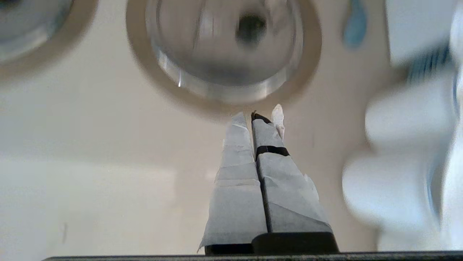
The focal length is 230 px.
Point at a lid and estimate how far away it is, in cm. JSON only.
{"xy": [224, 61], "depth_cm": 36.5}
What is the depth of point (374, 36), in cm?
41.4
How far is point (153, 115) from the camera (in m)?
0.33
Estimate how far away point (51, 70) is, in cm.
31.6
